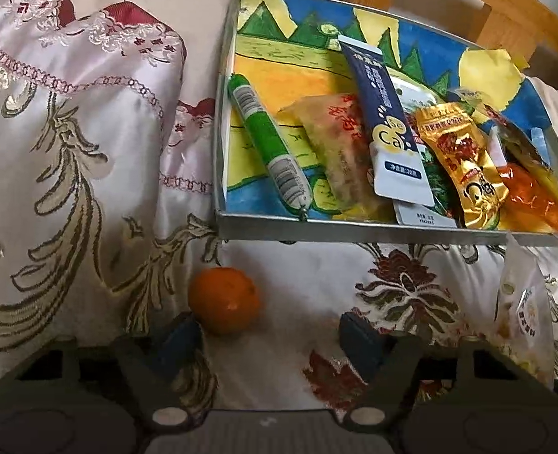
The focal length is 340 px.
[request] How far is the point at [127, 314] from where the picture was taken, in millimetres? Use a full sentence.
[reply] The estimated depth of the point at [127, 314] from the camera is 127 millimetres.
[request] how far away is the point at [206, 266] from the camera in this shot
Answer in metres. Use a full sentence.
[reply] Looking through the camera, the point at [206, 266] is about 0.183 metres away.
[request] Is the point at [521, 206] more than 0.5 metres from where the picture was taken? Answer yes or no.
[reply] No.
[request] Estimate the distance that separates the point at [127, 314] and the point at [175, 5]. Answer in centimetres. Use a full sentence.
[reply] The point at [127, 314] and the point at [175, 5] sit about 24.3 centimetres from each other.
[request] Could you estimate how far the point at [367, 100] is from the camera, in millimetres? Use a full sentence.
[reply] The distance from the camera to the point at [367, 100] is 219 millimetres.
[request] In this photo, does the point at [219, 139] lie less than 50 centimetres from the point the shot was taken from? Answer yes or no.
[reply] Yes.
